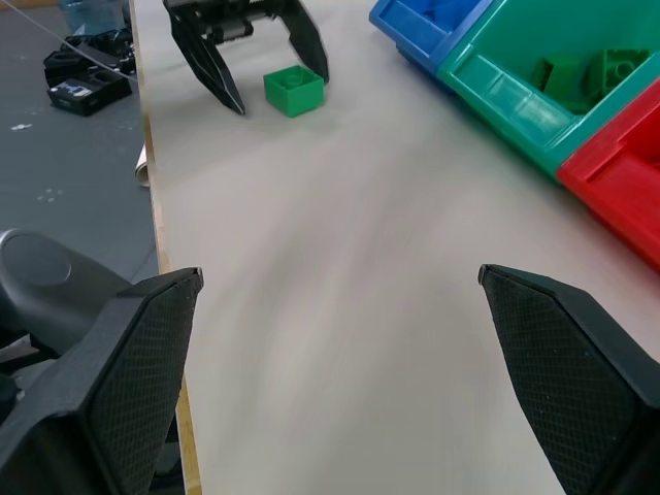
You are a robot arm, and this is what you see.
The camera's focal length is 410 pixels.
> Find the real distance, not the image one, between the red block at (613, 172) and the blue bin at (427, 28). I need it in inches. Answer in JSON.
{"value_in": 6.7}
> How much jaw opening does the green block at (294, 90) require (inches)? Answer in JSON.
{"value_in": 1.6}
